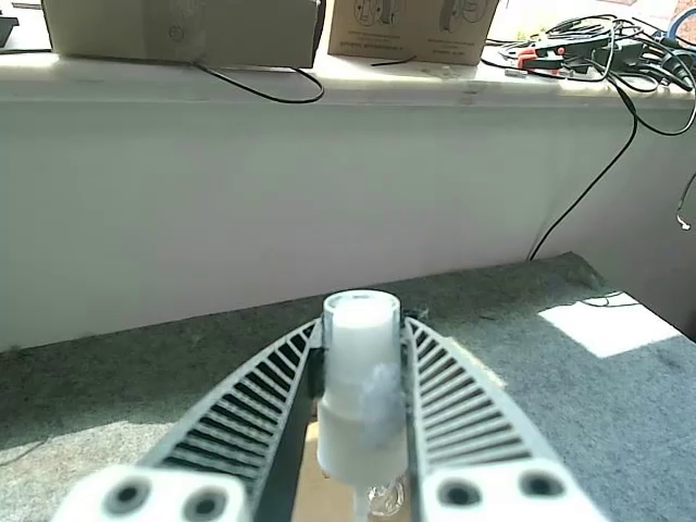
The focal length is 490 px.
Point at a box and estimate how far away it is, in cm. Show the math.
Location: (215, 33)
Edges: (49, 33), (319, 33)
Span in the image = 319 - 49 = 270 px
Physical span: about 17.9 cm
Depth = focal length * physical span / span in the image = 490 * 17.9 / 270 = 32.5 cm
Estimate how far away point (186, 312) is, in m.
0.521
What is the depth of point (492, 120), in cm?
55.2
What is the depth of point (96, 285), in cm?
46.0
